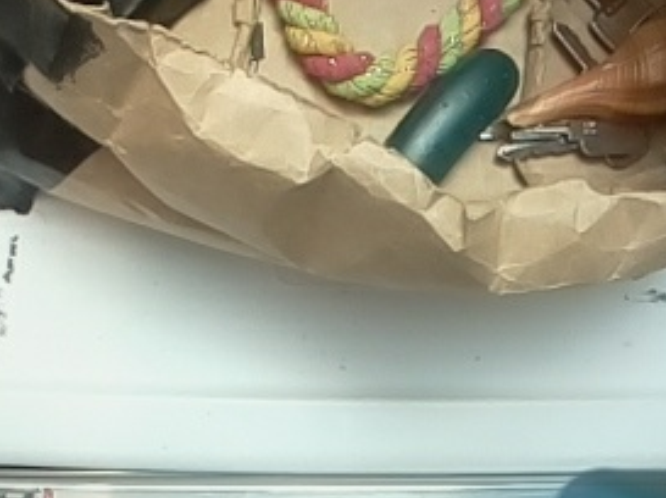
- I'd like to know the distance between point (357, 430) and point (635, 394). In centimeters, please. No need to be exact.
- Estimated: 10 cm.
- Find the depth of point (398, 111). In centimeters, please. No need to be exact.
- Roughly 30 cm.
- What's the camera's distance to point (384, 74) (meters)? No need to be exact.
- Around 0.29 m.
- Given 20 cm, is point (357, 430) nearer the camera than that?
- no
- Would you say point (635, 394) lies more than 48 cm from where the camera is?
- no
